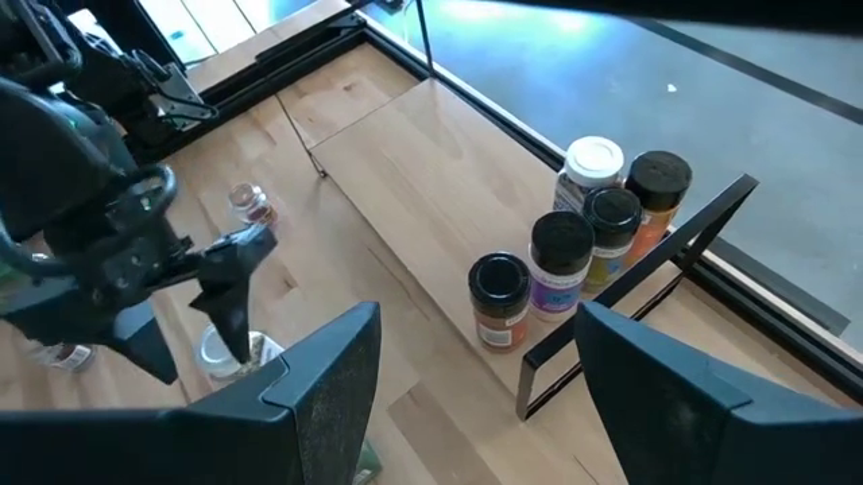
fingertips to the black-lidded jar @ (561,235) along approach axis (cm): 20.3
